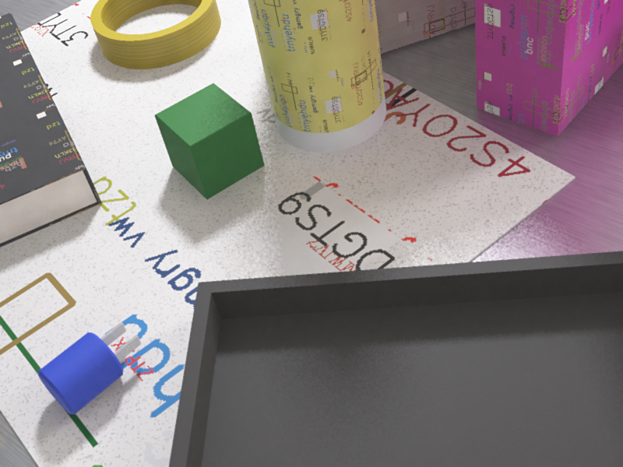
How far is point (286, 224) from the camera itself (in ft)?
1.579

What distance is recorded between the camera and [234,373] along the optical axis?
1.354 ft

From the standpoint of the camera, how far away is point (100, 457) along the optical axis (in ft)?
1.296

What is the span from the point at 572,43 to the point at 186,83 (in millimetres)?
260

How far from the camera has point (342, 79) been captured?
48.3 centimetres

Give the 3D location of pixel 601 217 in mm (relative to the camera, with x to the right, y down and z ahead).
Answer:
(152, -8, 452)

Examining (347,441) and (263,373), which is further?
(263,373)

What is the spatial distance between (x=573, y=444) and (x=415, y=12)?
313 mm

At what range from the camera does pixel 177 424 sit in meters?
0.372

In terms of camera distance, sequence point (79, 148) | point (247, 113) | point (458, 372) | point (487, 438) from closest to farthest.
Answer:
point (487, 438), point (458, 372), point (247, 113), point (79, 148)

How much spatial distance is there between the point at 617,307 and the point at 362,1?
20.5 cm

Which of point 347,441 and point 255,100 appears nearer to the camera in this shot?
point 347,441

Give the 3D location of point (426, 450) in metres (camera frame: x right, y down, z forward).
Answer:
(0.049, 0.093, 0.370)

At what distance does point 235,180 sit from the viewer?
0.510 metres

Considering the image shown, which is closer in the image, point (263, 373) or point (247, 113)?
point (263, 373)

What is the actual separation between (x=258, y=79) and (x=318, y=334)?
22.4 cm

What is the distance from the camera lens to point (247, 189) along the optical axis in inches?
19.93

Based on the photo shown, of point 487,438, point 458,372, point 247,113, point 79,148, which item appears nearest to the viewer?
point 487,438

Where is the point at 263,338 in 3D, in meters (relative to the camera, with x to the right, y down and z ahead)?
(-0.024, 0.052, 0.424)

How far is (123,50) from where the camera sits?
1.974 feet

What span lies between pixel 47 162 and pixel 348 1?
0.199 meters

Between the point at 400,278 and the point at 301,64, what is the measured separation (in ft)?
0.457

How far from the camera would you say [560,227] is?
45.1 centimetres
